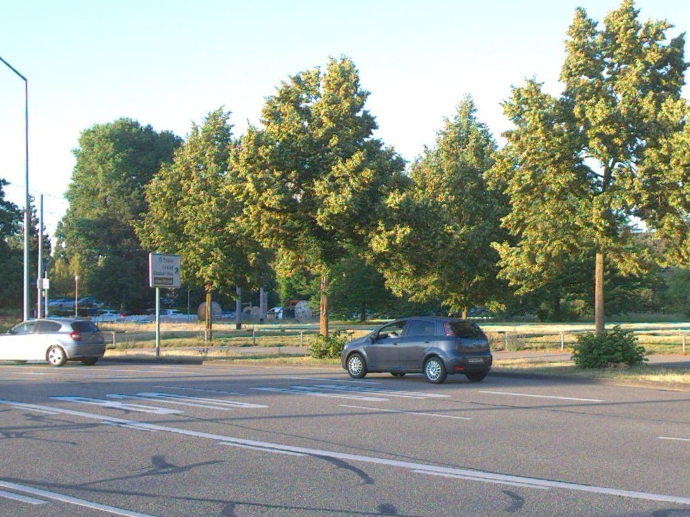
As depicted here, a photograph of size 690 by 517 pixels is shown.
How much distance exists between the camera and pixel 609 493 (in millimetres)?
8729

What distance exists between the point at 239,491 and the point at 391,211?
2362 centimetres

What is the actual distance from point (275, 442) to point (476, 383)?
37.4ft

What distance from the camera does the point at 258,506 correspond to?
26.3ft

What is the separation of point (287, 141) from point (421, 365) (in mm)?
11251

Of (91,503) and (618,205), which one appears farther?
(618,205)

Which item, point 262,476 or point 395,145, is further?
point 395,145

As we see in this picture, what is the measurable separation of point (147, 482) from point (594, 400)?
11210 millimetres

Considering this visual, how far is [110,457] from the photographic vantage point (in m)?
10.7

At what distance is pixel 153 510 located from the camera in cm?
779

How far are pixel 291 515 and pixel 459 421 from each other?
7.24 meters

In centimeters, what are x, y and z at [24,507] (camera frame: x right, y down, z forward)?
(-248, 184, 801)

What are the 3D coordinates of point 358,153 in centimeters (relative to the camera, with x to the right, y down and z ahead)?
(44, -313, 3221)

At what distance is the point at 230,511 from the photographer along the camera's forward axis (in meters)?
7.86

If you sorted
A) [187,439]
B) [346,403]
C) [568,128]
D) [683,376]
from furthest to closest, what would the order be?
[568,128] > [683,376] > [346,403] > [187,439]

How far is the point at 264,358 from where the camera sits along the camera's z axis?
1342 inches

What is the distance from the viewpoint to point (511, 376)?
25.3 metres

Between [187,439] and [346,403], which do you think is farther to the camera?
[346,403]

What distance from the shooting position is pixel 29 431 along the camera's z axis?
13.2 m

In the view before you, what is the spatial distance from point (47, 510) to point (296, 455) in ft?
11.7

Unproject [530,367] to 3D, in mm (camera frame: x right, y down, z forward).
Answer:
(4907, 2770, 26839)

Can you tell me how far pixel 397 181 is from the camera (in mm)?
33551

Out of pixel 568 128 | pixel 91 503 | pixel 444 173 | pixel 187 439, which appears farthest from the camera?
pixel 444 173
